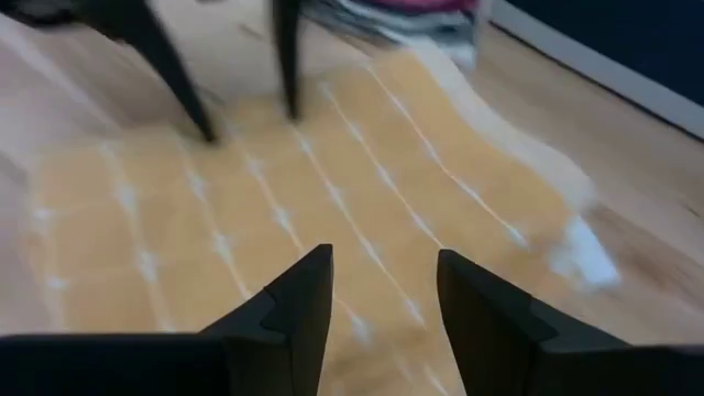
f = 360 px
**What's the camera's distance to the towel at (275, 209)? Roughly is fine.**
0.17 m.

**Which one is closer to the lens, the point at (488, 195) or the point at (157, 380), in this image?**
The point at (157, 380) sits closer.

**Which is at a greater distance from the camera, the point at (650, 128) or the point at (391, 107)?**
The point at (650, 128), by depth.

